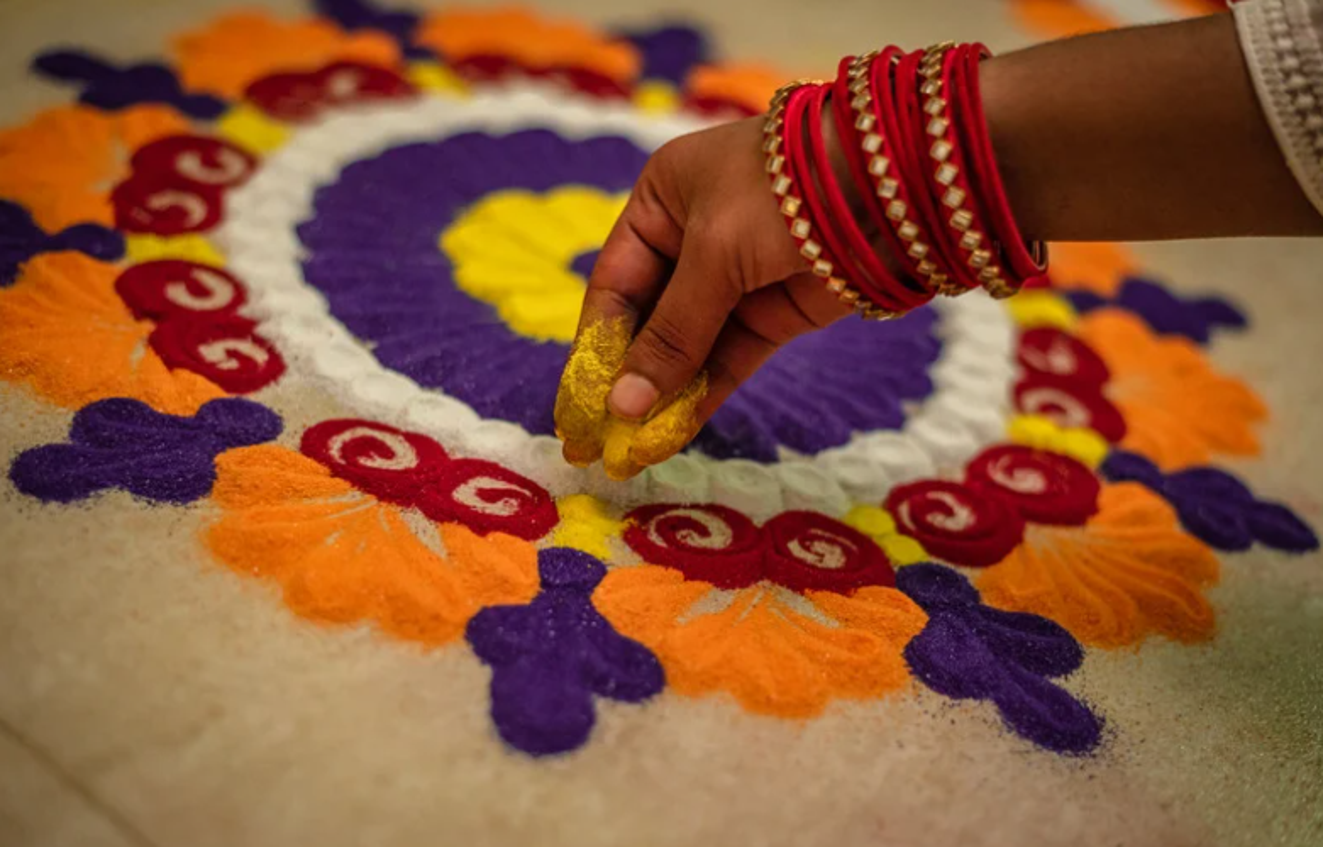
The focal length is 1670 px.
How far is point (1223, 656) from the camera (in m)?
0.49
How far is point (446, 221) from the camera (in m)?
0.60
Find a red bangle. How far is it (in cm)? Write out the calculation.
Position in the image: (856, 160)
Endpoints: (842, 61), (910, 305)
Span in the image = sqrt((910 - 842)^2 + (305 - 61)^2) = 253 px
Actual span: about 6.7 cm
Distance from the camera = focal length * actual span / span in the image = 1670 * 6.7 / 253 = 44.2 cm
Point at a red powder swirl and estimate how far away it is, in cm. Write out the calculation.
Position in the image: (375, 458)
Endpoints: (304, 437), (436, 473)
Span in the image = sqrt((436 - 304)^2 + (473 - 437)^2) = 137 px
Actual span: about 4.0 cm
Distance from the camera = focal length * actual span / span in the image = 1670 * 4.0 / 137 = 48.8 cm
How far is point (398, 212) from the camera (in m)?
0.60
